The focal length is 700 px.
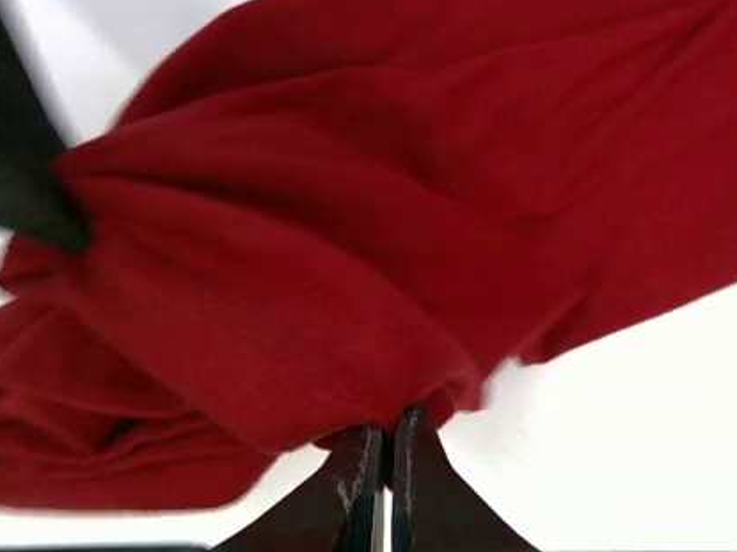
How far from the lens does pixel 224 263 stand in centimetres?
18.4

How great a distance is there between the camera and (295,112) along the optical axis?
0.820 ft

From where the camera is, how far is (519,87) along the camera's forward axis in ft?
0.84

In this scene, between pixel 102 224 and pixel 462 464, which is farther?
pixel 462 464

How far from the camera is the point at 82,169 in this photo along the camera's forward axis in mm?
199

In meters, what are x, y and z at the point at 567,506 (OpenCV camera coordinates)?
(0.083, 0.096, 0.282)

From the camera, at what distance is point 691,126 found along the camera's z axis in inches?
9.89

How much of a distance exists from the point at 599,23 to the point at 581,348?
123mm

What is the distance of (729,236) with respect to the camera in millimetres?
254

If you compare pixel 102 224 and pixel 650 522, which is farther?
pixel 650 522

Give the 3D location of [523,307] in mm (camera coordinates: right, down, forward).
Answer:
(53, 11, 237)

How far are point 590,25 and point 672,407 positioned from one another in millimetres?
151

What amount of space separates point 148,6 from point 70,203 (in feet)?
0.46

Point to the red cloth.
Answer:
(382, 272)

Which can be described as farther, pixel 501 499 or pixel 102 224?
pixel 501 499

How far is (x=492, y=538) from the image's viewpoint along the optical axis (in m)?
0.08

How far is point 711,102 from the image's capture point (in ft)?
0.82

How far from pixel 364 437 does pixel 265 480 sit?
19.7cm
